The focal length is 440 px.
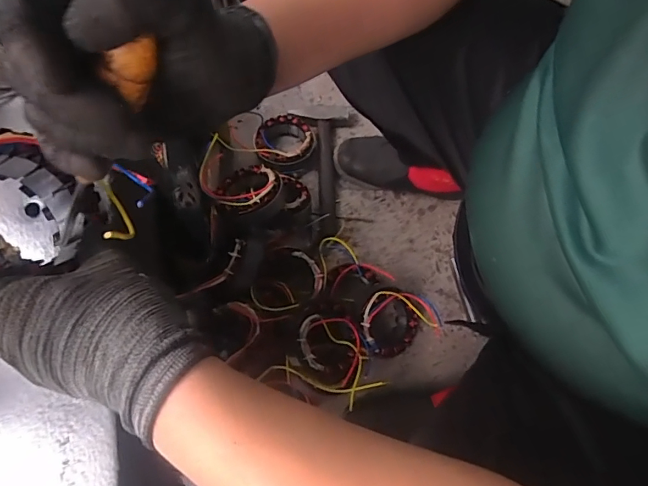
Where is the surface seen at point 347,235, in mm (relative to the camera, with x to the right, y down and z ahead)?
(43, -14, 828)

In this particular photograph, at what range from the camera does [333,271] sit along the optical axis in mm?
751

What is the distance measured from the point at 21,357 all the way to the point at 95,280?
0.182ft

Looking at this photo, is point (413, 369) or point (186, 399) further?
point (413, 369)

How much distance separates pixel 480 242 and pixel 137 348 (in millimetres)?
292

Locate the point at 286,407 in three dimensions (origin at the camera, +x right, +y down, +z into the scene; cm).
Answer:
(-2.0, 8.9, 23.7)

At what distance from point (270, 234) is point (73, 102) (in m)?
0.555

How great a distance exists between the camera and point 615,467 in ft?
1.137

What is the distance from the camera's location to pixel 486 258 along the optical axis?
15.07 inches

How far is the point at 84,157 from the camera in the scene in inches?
9.06

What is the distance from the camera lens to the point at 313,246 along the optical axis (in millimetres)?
774

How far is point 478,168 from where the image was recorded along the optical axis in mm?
412

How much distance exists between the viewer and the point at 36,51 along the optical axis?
0.185 metres

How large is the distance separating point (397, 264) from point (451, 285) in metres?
0.103

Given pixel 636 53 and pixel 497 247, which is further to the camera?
pixel 497 247

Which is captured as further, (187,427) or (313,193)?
(313,193)

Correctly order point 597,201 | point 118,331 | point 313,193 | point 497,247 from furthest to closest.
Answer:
1. point 313,193
2. point 497,247
3. point 597,201
4. point 118,331

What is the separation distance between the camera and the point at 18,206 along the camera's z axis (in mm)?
354

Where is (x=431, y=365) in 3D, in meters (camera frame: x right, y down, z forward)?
(0.182, 0.208, 0.755)

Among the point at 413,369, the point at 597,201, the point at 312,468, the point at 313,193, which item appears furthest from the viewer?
the point at 313,193

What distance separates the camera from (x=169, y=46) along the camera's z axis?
0.696 ft

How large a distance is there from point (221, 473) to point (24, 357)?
12.7 cm

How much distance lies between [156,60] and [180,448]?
19.5 cm
